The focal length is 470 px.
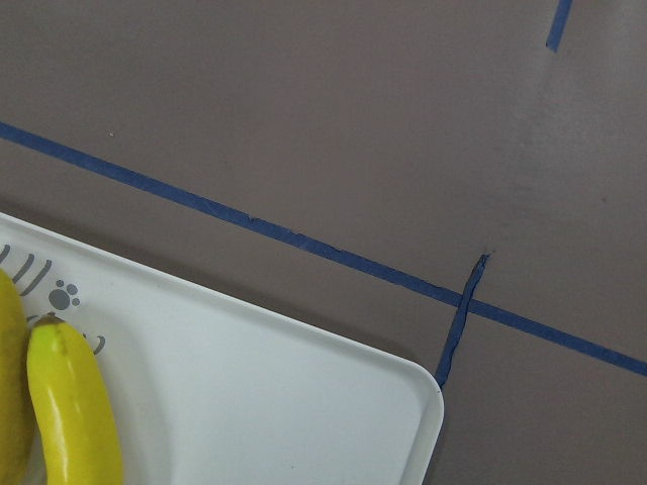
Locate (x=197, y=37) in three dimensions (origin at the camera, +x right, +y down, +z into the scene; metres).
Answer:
(-0.089, -0.146, 0.331)

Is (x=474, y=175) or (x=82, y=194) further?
(x=474, y=175)

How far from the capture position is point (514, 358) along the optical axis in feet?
1.12

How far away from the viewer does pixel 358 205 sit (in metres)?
0.34

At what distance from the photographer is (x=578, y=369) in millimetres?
348

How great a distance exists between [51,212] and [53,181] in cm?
2.1

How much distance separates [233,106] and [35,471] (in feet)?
0.90

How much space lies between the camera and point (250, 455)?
0.32m

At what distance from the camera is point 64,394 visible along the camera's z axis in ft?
0.90

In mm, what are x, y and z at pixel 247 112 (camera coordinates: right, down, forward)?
(-54, -94, 332)

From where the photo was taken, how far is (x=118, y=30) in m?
0.33

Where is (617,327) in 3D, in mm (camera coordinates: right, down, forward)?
(220, 62, 352)

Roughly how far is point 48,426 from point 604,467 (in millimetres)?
379

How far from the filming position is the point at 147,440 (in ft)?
1.03

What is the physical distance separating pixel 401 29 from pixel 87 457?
0.35 metres

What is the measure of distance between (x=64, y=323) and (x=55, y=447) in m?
0.07

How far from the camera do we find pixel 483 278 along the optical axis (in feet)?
1.13

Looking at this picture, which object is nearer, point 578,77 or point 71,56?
point 71,56

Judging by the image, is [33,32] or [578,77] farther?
[578,77]

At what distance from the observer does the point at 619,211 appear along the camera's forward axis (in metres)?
0.36

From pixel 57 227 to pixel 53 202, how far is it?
0.02 metres
